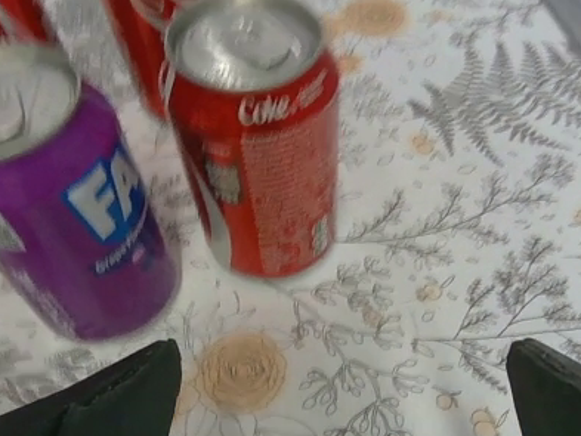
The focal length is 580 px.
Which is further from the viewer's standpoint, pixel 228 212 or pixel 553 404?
pixel 228 212

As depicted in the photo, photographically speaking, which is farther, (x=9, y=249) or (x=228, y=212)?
(x=228, y=212)

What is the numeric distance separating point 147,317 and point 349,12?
0.26m

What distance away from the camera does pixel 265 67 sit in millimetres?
199

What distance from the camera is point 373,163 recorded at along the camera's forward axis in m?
0.32

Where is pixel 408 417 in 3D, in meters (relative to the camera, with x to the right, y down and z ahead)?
(0.050, 0.084, 0.235)

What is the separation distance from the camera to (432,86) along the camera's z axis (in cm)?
35.9

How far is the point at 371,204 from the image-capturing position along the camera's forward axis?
30.6 cm

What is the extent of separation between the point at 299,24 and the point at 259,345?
0.14 meters

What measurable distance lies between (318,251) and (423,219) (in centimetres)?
6.4

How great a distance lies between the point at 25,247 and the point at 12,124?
41 mm

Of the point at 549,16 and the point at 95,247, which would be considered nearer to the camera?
the point at 95,247

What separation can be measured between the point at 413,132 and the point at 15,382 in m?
0.24

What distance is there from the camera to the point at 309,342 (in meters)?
0.26

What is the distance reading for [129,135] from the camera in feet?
1.14

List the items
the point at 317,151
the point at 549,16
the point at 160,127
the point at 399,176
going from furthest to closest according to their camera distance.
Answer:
the point at 549,16 > the point at 160,127 > the point at 399,176 > the point at 317,151

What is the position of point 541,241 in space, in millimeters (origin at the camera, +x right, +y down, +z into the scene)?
(128, 12, 284)

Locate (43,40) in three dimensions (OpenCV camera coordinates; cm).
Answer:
(-10.7, -7.7, 27.3)

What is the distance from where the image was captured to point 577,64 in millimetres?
365

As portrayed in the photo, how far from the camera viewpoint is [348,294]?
0.897 ft

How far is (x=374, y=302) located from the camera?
270 mm

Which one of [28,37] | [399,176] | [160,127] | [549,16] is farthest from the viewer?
[549,16]

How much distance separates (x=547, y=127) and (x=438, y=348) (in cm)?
16.0
